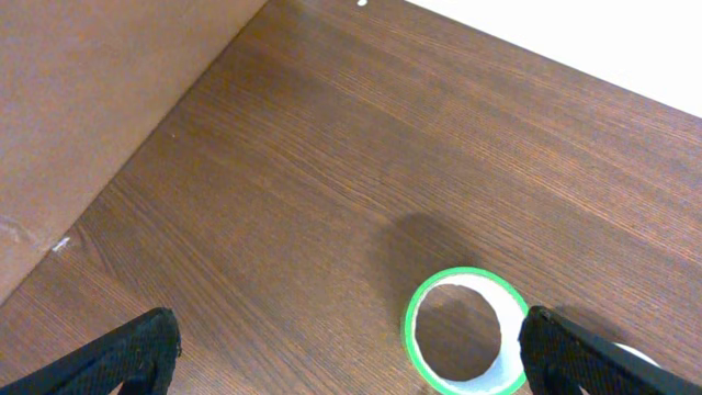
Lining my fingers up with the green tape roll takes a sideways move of 11cm to the right.
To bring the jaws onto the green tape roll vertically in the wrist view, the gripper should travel 15cm down.
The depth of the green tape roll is 25cm.
